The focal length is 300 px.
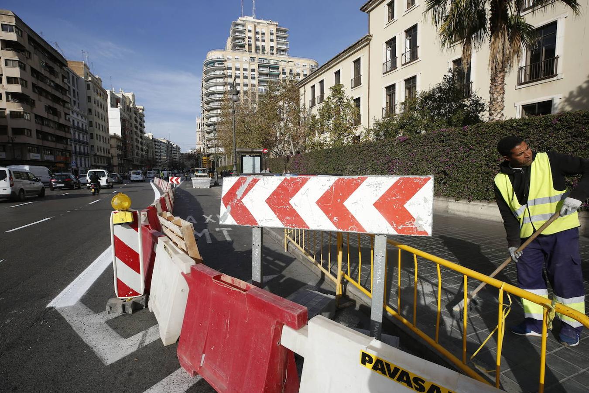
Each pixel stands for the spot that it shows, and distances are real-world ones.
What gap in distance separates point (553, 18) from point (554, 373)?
52.7 feet

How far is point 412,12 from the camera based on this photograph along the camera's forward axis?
19109 millimetres

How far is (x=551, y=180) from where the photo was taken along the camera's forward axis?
2.69 m

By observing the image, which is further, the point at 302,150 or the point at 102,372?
the point at 302,150

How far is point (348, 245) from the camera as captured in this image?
4.29 m

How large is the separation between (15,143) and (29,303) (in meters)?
57.2

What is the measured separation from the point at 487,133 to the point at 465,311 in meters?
8.47

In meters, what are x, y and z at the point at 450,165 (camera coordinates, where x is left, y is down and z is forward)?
(-5.30, -1.05, 10.21)

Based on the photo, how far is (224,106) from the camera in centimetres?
3822

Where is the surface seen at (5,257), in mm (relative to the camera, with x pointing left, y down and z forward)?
(5499, 1156, 5691)

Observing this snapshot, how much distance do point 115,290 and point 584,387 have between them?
14.6ft

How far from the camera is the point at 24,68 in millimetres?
45281

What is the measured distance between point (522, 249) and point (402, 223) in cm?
135

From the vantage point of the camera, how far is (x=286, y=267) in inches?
206

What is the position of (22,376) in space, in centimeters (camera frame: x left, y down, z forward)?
(220, 145, 242)

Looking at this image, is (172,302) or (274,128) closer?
(172,302)

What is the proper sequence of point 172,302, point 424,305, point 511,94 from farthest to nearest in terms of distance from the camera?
point 511,94, point 424,305, point 172,302

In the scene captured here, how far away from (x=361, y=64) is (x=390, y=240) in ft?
79.2

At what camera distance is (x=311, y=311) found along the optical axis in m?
3.22

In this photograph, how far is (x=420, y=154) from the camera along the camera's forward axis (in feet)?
37.0

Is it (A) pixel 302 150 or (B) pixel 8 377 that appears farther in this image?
(A) pixel 302 150

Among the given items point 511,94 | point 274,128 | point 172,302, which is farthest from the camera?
point 274,128

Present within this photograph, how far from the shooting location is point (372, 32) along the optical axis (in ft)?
74.8
